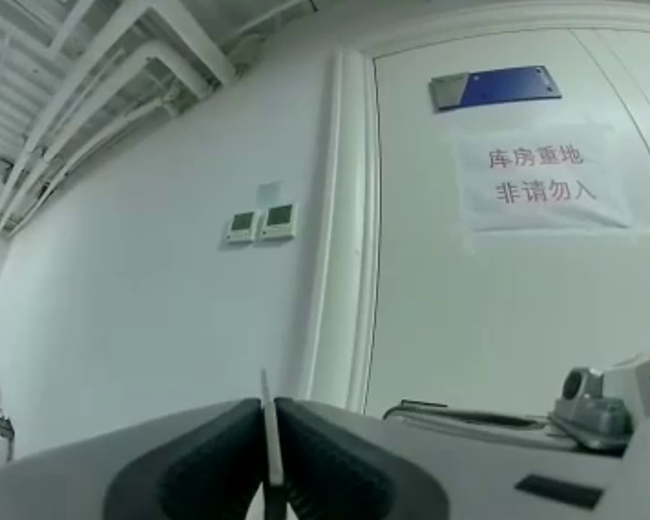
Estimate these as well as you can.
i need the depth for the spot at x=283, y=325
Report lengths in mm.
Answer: 543 mm
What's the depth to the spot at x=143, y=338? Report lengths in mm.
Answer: 696 mm
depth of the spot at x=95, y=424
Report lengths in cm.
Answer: 64.2 cm
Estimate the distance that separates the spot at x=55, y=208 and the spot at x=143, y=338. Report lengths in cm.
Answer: 246.6 cm
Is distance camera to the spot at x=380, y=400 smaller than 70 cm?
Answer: Yes
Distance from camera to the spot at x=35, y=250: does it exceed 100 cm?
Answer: Yes
